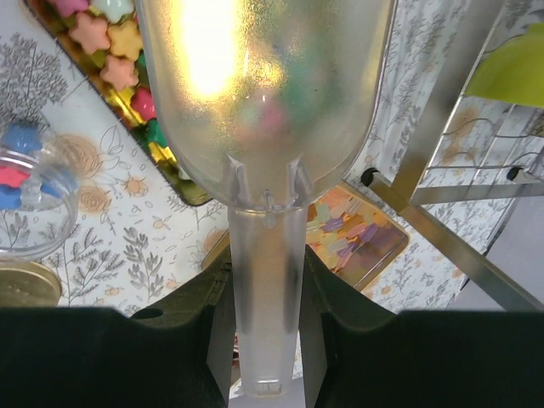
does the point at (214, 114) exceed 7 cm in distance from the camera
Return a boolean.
True
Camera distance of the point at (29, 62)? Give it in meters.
The depth is 0.221 m.
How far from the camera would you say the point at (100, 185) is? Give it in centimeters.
Maybe 28.6 cm.
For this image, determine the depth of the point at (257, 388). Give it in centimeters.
12.9 cm.
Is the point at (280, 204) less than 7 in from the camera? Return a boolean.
True
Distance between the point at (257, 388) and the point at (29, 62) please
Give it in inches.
Looks like 9.7 in.
